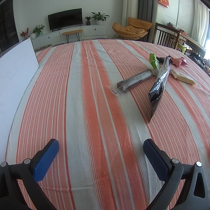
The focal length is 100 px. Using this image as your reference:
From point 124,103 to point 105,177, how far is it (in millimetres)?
109

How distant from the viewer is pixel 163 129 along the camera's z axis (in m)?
0.127

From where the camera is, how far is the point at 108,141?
0.116 metres

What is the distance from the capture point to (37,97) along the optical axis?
6.31 inches

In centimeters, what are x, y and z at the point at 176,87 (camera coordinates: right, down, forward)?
(17.3, -4.6, 19.6)

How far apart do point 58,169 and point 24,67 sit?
0.226 metres

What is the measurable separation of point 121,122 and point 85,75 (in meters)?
0.126

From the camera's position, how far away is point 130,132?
0.125 meters

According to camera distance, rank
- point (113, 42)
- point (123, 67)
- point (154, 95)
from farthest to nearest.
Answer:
1. point (113, 42)
2. point (123, 67)
3. point (154, 95)

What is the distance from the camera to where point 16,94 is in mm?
139

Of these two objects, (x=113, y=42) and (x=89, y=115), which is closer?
(x=89, y=115)

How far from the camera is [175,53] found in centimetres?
40.5

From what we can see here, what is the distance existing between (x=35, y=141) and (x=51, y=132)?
0.028m

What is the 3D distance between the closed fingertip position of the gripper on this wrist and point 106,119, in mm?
26

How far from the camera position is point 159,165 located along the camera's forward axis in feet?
0.217

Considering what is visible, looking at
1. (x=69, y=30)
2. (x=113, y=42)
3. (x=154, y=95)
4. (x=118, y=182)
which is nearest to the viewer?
(x=118, y=182)

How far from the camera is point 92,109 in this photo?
146mm

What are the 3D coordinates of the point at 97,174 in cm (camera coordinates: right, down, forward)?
(-0.7, 7.6, 9.0)

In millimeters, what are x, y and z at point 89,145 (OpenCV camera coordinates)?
(-19, 49, 112)

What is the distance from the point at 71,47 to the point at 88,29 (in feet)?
7.827

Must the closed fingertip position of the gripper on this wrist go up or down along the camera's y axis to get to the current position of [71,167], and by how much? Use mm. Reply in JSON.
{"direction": "down", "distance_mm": 27}

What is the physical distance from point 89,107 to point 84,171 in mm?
90

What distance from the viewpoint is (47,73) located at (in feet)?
0.695

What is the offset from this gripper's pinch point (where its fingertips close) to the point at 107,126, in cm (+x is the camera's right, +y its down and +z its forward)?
(1.0, -1.4, 0.1)

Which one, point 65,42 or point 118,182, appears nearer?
point 118,182

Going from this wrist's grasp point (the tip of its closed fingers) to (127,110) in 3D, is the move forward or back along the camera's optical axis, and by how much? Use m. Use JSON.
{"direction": "forward", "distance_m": 0.019}

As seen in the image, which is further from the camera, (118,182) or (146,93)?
(146,93)
